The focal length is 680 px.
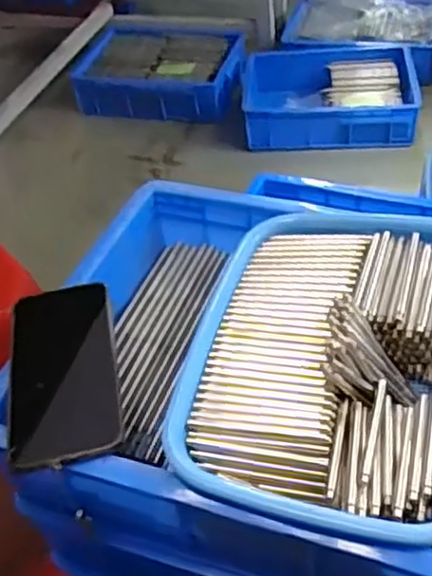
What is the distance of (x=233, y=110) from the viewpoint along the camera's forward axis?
1722mm

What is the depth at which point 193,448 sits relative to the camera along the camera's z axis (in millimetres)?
450

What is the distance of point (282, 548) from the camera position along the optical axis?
46.6 centimetres

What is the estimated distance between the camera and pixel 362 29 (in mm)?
1793

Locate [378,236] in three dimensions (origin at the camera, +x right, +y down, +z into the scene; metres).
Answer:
(0.138, -0.043, 0.571)

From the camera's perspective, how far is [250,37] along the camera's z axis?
1.844m

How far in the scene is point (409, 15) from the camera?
174.9 cm

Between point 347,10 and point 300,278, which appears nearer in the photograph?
point 300,278

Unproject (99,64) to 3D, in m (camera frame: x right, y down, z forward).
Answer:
(-0.306, -0.589, 1.815)

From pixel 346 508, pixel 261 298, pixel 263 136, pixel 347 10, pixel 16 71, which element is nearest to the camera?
pixel 346 508

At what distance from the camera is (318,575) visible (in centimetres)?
45.7

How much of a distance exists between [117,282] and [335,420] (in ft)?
0.804

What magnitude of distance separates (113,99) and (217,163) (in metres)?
0.348

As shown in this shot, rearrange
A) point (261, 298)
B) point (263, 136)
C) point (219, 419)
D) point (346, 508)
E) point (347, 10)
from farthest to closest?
point (347, 10) > point (263, 136) > point (261, 298) > point (219, 419) > point (346, 508)

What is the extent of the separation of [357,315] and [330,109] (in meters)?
1.169

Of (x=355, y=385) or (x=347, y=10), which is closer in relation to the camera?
(x=355, y=385)

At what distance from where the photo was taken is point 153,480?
1.420 ft

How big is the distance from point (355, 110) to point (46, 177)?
79.3 centimetres

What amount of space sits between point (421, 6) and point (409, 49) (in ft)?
0.550

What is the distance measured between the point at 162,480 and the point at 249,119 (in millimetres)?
1252

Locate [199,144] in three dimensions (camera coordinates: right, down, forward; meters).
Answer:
(-0.038, -0.348, 1.662)

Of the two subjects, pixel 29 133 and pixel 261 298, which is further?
pixel 29 133

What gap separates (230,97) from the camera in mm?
1708
